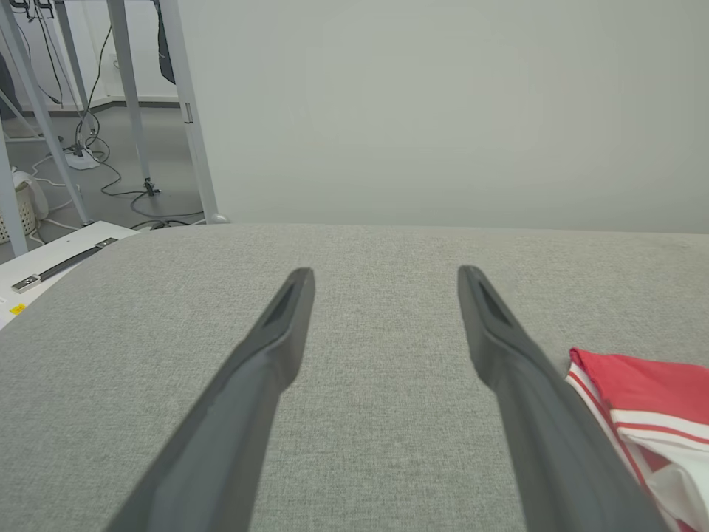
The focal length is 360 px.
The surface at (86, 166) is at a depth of one hundred fifty-eight centimetres.
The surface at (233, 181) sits fifty-seven centimetres from the camera.
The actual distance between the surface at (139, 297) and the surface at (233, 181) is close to twenty-nine centimetres.
